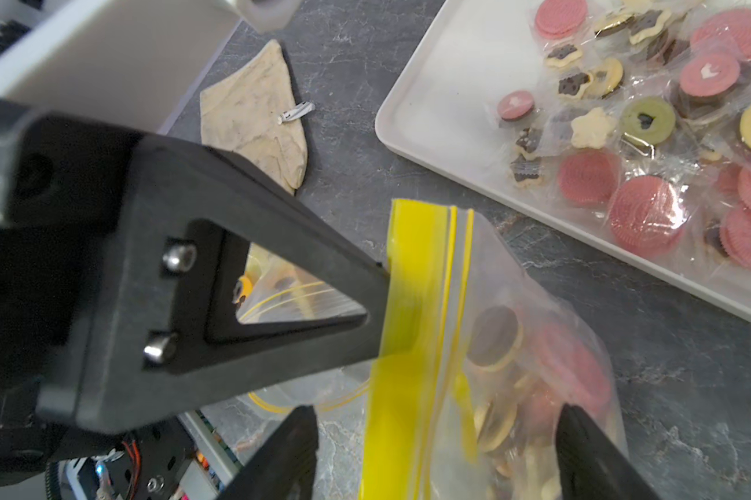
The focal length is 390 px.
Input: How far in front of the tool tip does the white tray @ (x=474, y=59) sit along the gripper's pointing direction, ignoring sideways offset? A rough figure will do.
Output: Close to 33 centimetres.
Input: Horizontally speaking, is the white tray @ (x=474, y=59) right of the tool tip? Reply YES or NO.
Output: YES
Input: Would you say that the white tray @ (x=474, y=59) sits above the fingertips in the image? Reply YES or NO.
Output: YES.
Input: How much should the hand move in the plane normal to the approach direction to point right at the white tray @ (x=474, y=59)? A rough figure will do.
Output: Move 4 centimetres right and 4 centimetres up.
